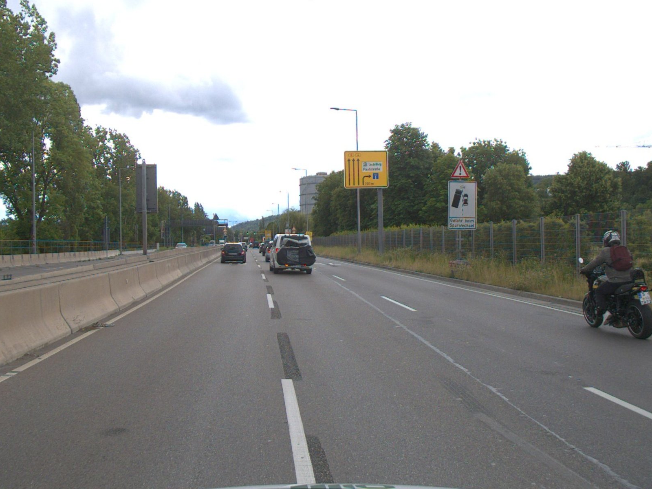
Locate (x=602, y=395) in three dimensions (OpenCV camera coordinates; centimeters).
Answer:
(280, 145, 675)

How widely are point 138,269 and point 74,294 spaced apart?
6.13m

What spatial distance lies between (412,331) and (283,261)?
18.5 m

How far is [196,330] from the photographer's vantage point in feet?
37.6

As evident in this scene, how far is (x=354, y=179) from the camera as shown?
46235 mm

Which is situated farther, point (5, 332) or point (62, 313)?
point (62, 313)

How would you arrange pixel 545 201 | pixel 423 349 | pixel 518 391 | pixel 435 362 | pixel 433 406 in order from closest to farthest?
1. pixel 433 406
2. pixel 518 391
3. pixel 435 362
4. pixel 423 349
5. pixel 545 201

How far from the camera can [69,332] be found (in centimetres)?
1052

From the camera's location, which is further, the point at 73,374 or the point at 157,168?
the point at 157,168

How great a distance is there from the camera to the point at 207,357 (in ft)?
28.6

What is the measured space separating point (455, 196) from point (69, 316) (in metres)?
22.8

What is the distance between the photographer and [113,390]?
6768mm

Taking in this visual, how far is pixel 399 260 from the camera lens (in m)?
38.6

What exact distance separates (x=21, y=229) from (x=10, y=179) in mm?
7842

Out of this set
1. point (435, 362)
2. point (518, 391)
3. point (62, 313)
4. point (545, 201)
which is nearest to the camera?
point (518, 391)

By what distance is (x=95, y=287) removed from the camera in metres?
12.9

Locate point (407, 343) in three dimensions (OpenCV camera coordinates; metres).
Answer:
(1.25, 1.45, 10.12)

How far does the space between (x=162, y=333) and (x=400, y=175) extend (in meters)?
65.9

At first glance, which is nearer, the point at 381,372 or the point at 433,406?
the point at 433,406

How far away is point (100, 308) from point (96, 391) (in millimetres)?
6402

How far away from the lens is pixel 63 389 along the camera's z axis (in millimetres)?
6810

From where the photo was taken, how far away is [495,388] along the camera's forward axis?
712 cm

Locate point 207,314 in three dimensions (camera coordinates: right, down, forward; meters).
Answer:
(-2.51, 1.42, 13.91)
